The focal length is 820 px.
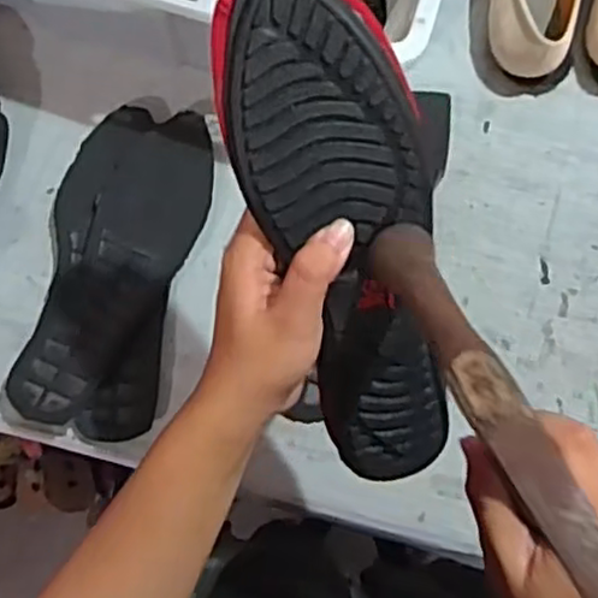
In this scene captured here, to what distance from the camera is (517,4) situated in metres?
0.609

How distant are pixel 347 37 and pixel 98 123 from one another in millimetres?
366

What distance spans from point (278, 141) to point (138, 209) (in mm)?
300

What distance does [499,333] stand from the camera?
0.622 m

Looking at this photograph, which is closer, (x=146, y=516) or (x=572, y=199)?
(x=146, y=516)

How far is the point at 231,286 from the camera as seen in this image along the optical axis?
0.367m

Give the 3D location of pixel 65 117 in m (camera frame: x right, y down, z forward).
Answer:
(-0.189, -0.147, 0.652)

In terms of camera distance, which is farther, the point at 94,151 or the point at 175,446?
the point at 94,151

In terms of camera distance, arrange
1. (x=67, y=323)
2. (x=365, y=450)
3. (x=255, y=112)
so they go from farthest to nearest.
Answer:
(x=67, y=323)
(x=365, y=450)
(x=255, y=112)

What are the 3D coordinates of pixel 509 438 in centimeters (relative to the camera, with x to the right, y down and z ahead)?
(6.8, 4.5, 26.9)

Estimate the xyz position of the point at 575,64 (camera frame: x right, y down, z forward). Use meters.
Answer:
(0.228, -0.194, 0.669)

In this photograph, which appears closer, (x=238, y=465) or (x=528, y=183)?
(x=238, y=465)

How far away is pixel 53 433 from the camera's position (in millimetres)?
586

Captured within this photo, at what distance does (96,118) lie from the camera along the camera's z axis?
0.648 meters

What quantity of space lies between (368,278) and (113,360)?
0.283 metres

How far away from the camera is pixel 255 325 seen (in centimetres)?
36.4

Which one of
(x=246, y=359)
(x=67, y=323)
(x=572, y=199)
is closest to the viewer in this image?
(x=246, y=359)

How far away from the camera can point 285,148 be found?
0.340m

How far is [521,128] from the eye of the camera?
0.662 metres

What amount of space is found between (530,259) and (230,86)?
1.228 ft

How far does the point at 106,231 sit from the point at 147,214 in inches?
1.30

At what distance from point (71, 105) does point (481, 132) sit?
0.335 metres

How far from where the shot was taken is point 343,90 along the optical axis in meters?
0.334
